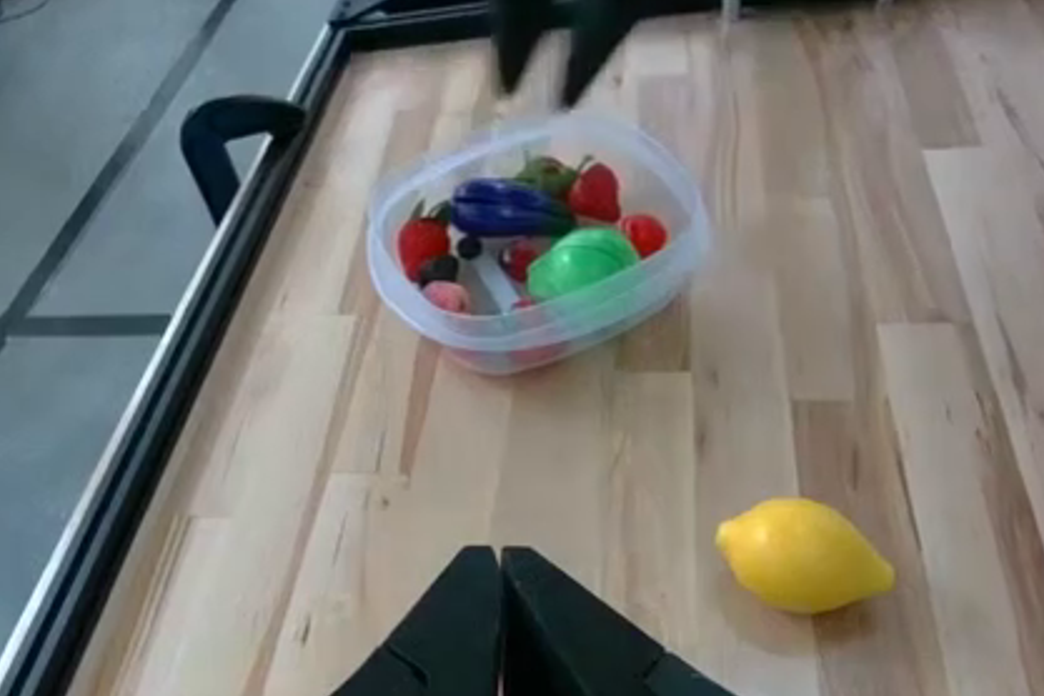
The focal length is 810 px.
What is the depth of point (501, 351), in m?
0.42
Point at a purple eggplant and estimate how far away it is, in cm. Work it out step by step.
Position in the image: (499, 206)
Opposite edges: (454, 207), (564, 207)
Span in the image = 564 − 454 = 110 px
Physical span ≈ 6.4 cm
Distance from the camera = focal length × physical span ÷ span in the image = 810 × 6.4 ÷ 110 = 47.1 cm
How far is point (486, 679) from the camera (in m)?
0.07
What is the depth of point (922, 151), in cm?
48.0
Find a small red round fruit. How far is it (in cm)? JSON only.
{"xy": [644, 231], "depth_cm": 44.0}
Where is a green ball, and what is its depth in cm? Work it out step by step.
Position in the image: (594, 251)
Opposite edges: (530, 280), (626, 239)
Span in the image = √((626 − 530)² + (280 − 239)²) = 104 px
Physical span ≈ 5.3 cm
Distance from the camera = focal length × physical span ÷ span in the image = 810 × 5.3 ÷ 104 = 41.3 cm
